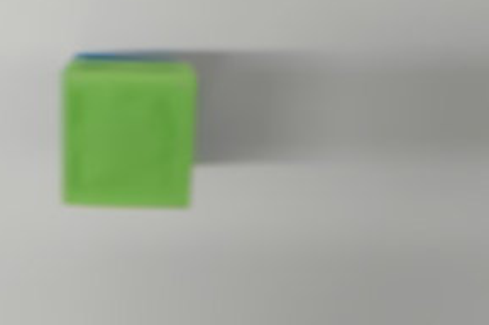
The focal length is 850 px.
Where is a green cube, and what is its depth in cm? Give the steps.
Pixel: (127, 109)
Endpoints: (65, 132), (193, 132)
Apparent span = 193 - 65 = 128 px
Real span: about 5.2 cm
Depth = focal length * real span / apparent span = 850 * 5.2 / 128 = 34.5 cm
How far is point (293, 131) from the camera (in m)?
0.448
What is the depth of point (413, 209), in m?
0.459
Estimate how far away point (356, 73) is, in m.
0.439
